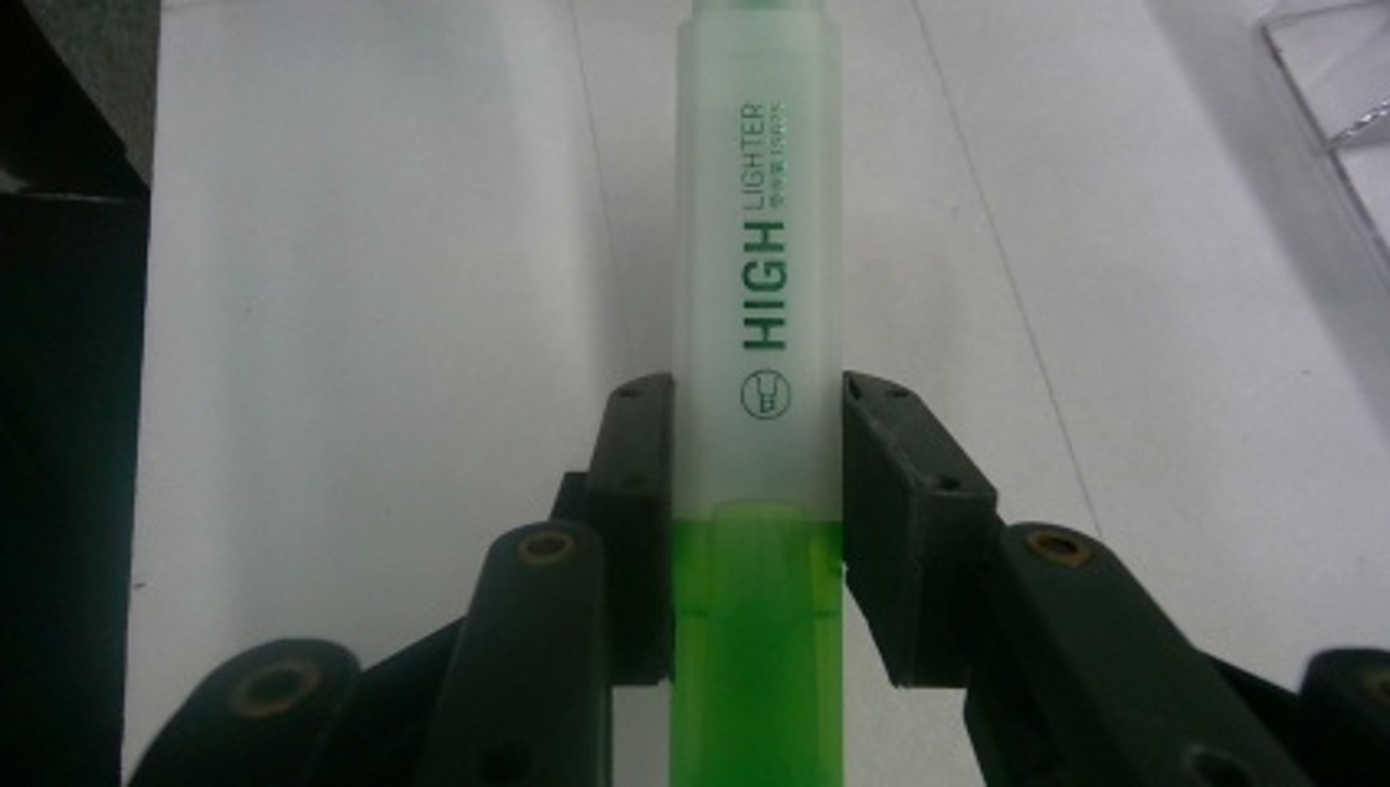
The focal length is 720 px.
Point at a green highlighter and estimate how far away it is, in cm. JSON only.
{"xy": [755, 709], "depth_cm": 7.7}
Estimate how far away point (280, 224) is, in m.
0.167
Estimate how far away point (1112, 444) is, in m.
0.157
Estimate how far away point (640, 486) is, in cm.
7.3
